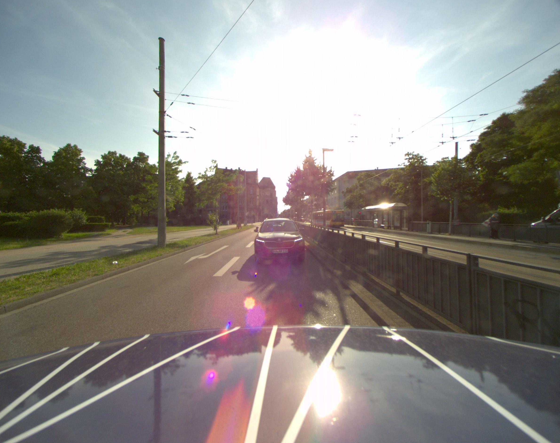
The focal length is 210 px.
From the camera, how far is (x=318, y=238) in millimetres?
10572

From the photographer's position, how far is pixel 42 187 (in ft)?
85.5

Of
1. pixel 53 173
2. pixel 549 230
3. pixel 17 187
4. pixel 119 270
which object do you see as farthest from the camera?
pixel 53 173

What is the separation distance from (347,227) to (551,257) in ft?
82.4

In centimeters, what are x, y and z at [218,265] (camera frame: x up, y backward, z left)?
(-160, -781, 224)

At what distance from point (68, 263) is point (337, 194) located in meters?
75.4

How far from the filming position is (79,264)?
25.0 feet

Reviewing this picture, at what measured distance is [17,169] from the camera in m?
24.1

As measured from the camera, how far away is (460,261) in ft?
28.3

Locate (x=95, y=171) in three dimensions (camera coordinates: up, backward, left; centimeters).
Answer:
(823, -3429, 3019)

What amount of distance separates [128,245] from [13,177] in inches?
940

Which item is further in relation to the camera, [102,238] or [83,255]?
[102,238]

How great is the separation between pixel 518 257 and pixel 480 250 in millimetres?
2108

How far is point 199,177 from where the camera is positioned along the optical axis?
763 inches

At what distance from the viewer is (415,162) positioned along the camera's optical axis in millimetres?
36519

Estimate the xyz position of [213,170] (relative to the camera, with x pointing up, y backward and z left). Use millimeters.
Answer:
(4859, -20010, 6259)

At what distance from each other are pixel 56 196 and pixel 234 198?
40779mm

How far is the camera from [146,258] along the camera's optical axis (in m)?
8.70

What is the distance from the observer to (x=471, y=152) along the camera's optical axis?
3188cm

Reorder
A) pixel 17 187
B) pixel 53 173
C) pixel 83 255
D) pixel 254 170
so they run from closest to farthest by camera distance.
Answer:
pixel 83 255
pixel 17 187
pixel 53 173
pixel 254 170

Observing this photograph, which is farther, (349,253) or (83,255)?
(83,255)

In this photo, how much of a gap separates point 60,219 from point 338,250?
20.3m

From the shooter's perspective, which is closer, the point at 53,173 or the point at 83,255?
the point at 83,255
